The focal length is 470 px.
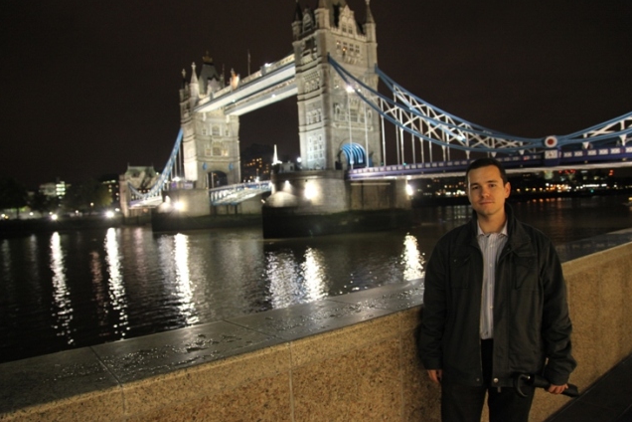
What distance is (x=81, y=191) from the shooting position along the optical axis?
259 ft

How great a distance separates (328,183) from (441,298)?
27.5 metres

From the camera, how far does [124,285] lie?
14.5 metres

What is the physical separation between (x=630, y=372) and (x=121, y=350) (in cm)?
318

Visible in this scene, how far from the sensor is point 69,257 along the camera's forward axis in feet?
77.1

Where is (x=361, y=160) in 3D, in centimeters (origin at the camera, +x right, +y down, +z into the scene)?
(336, -374, 3524)

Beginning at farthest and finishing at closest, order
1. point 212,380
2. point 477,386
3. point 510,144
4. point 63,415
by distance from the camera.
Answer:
1. point 510,144
2. point 477,386
3. point 212,380
4. point 63,415

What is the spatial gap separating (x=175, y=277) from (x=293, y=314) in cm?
1405

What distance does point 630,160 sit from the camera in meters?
21.6

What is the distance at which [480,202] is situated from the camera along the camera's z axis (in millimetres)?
1909

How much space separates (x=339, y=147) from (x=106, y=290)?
21.7 metres

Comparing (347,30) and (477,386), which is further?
(347,30)

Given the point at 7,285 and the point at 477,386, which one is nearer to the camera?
the point at 477,386

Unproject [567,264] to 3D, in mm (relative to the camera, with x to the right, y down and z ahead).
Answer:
(1453, 306, 2747)

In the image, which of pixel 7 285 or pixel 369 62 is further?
pixel 369 62

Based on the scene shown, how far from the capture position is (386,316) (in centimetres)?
199

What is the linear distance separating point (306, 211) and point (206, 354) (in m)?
26.8

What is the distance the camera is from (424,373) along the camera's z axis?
84.1 inches

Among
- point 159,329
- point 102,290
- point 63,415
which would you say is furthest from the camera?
point 102,290

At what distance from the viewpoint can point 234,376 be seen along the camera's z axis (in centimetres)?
157

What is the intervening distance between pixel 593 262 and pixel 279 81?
38619 millimetres

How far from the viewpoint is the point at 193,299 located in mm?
11897

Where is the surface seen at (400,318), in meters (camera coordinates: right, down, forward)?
(0.37, 0.47, 2.05)
